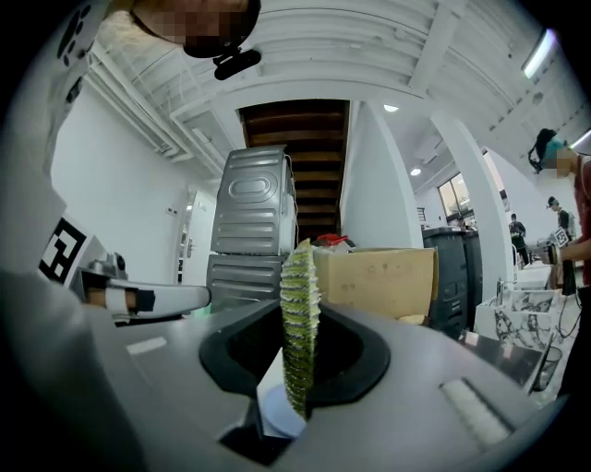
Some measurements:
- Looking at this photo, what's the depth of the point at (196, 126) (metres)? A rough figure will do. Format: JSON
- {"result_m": 1.36}
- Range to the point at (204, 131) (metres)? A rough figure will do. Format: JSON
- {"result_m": 1.48}
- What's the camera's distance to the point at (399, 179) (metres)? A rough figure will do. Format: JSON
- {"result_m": 0.80}
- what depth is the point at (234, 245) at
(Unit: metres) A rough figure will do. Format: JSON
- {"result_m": 0.82}
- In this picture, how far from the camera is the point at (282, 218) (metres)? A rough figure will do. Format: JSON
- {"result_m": 0.88}
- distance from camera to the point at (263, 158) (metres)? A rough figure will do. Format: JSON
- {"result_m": 0.95}
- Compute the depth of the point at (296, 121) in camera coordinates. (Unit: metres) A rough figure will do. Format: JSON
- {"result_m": 1.36}
